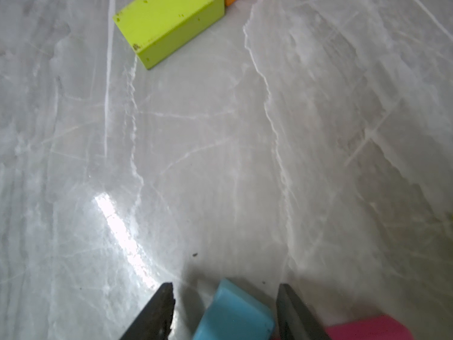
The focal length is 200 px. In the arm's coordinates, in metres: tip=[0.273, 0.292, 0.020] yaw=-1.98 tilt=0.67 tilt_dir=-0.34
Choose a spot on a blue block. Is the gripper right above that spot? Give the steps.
Blue block: pixel (228, 335)
Spot straight below the gripper: (227, 293)
Offset right in the picture ≈ 0.001 m
Offset up in the picture ≈ -0.013 m
Picture right, in the arm's axes = (cos(yaw), sin(yaw)) = (cos(-1.98), sin(-1.98)) = (-0.398, -0.917)
Picture up, in the arm's axes = (-sin(yaw), cos(yaw)) = (0.917, -0.398)
Move = offset right · picture right + offset up · picture up = 0.001 · (-0.398, -0.917) + (-0.013) · (0.917, -0.398) = (-0.012, 0.004) m
New position = tip + move = (0.273, 0.292) + (-0.012, 0.004) = (0.261, 0.296) m
Distance to move = √((-0.012)² + 0.004²) = 0.013 m
Lined up (within 0.02 m)? 0.013 < 0.02, so yes
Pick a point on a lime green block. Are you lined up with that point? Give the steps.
Lime green block: pixel (158, 25)
Spot straight below the gripper: (227, 293)
Offset right in the picture ≈ -0.040 m
Offset up in the picture ≈ 0.134 m
Picture right, in the arm's axes = (cos(yaw), sin(yaw)) = (cos(-1.98), sin(-1.98)) = (-0.398, -0.917)
Picture up, in the arm's axes = (-sin(yaw), cos(yaw)) = (0.917, -0.398)
Move = offset right · picture right + offset up · picture up = -0.040 · (-0.398, -0.917) + 0.134 · (0.917, -0.398) = (0.139, -0.017) m
New position = tip + move = (0.273, 0.292) + (0.139, -0.017) = (0.412, 0.275) m
Distance to move = √(0.139² + (-0.017)²) = 0.140 m
Lined up (within 0.02 m)? 0.140 ≥ 0.02, so no
